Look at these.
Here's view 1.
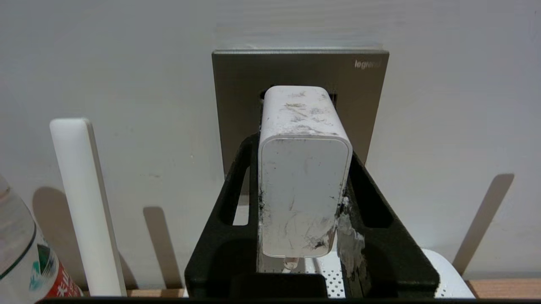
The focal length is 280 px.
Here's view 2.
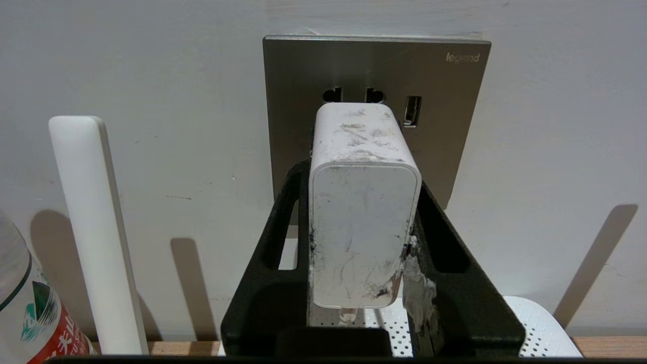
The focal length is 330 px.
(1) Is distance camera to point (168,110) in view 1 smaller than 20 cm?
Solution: Yes
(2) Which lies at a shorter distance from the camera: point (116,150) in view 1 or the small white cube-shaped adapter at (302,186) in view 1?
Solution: The small white cube-shaped adapter at (302,186) in view 1
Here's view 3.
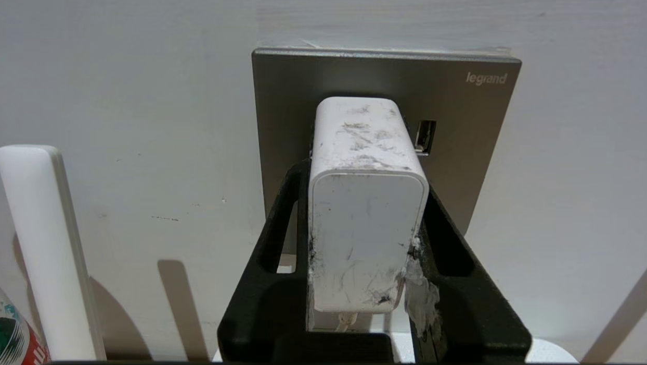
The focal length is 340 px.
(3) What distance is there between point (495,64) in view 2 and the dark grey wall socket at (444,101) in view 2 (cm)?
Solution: Approximately 2.8 cm
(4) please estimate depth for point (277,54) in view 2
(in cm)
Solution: Approximately 12.6 cm
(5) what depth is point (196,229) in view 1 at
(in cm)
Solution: Approximately 20.2 cm
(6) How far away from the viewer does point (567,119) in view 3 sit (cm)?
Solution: Approximately 12.9 cm
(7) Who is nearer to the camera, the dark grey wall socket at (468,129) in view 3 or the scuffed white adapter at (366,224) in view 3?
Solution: The scuffed white adapter
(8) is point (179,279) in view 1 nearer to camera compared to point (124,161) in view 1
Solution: No
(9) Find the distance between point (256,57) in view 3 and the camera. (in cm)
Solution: Approximately 11.2 cm
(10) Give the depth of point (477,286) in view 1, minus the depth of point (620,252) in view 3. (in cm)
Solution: 8.6 cm
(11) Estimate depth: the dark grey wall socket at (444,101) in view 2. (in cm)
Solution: Approximately 13.9 cm
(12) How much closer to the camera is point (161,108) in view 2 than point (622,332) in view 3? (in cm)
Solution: 4.7 cm
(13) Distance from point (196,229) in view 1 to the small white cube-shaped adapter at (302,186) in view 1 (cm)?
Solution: Approximately 14.9 cm
